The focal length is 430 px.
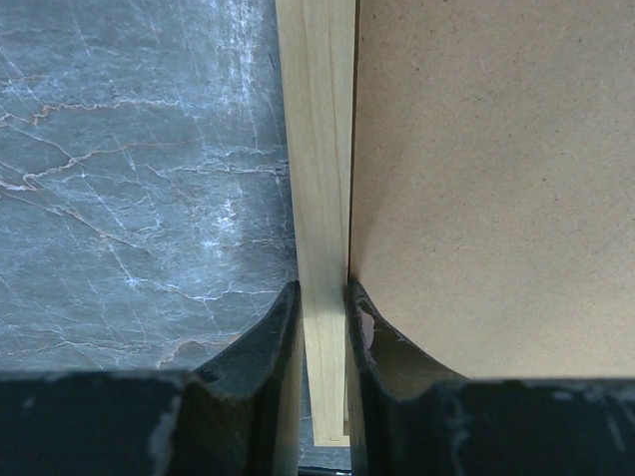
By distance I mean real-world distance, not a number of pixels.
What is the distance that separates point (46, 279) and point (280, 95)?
121mm

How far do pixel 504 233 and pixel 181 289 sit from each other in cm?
11.9

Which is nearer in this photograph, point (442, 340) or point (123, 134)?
point (123, 134)

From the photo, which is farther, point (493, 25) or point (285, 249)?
point (285, 249)

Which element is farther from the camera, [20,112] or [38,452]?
[20,112]

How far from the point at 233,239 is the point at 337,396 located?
9.9cm

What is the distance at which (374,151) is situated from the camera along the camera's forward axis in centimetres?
11.6

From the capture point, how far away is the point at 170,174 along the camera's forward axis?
129 millimetres

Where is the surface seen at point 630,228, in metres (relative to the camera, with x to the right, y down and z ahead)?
(0.096, -0.003, 0.128)

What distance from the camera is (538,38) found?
0.09 meters

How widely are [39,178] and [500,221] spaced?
140 millimetres

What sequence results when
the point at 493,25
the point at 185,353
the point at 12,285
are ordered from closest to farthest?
the point at 493,25, the point at 12,285, the point at 185,353

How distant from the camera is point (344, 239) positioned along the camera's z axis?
13.3 centimetres

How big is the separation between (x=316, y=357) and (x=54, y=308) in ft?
0.36

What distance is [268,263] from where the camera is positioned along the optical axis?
0.511ft

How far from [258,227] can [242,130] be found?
36mm

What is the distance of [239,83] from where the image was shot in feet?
0.36

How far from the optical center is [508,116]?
0.348 ft

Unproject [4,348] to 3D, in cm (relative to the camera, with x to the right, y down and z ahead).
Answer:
(-14.5, 5.2, 20.3)

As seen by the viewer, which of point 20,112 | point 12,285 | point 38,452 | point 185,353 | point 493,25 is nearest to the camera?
point 38,452

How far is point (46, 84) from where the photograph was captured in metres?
0.11

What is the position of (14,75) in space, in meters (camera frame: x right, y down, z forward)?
(-0.076, -0.041, 0.110)

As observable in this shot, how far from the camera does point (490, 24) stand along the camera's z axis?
3.61 inches
